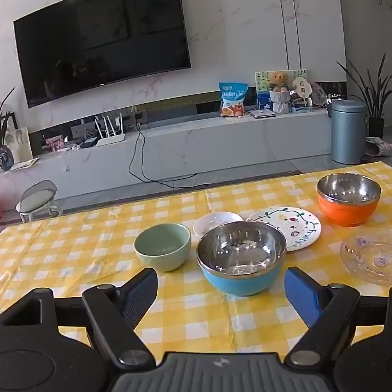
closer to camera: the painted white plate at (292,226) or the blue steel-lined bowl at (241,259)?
The blue steel-lined bowl
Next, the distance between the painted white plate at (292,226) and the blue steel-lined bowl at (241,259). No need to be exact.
16 cm
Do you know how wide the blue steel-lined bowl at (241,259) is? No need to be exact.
12 cm
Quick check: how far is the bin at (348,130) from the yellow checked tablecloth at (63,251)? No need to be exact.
170 cm
